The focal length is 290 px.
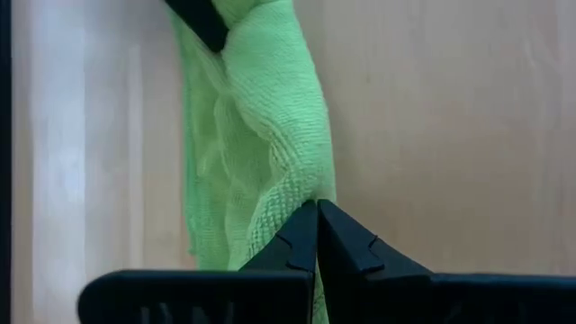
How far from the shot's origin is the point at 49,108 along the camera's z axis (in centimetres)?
23.9

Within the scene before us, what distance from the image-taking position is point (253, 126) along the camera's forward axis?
129 mm

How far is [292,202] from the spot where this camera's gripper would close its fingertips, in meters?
0.01

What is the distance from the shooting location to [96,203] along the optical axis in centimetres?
21.4

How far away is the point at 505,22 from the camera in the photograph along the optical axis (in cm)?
11.8

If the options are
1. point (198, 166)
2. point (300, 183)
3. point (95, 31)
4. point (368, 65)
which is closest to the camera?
point (300, 183)

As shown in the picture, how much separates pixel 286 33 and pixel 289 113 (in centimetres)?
4.4

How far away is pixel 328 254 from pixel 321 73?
0.316ft

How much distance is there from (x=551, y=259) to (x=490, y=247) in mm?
20

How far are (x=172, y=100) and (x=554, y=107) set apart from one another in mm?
195

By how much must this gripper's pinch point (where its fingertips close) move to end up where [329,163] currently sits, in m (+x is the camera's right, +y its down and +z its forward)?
(0.006, -0.020, 0.011)

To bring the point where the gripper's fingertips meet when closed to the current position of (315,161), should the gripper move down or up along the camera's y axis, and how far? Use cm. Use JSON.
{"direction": "up", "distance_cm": 2.0}

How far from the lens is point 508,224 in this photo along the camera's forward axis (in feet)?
0.38

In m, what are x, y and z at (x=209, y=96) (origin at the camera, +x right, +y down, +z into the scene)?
(-0.048, -0.040, 0.171)

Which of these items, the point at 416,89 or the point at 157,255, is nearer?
the point at 416,89

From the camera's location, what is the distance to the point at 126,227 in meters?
0.20

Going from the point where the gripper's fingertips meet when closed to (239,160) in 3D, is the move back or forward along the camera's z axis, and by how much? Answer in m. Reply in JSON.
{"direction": "forward", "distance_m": 0.046}

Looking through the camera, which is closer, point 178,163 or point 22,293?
point 178,163

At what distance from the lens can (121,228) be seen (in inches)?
8.01

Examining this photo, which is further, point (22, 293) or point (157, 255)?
point (22, 293)

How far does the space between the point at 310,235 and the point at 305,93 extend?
7.2 centimetres

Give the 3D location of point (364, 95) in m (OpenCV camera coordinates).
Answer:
(0.036, -0.033, 0.140)

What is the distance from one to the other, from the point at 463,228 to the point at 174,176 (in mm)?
162

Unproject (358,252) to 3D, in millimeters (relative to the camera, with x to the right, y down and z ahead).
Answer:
(16, 20, 67)

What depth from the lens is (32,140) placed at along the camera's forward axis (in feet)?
0.81

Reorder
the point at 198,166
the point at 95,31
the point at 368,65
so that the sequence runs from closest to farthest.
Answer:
1. the point at 368,65
2. the point at 198,166
3. the point at 95,31

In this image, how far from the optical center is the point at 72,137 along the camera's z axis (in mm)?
226
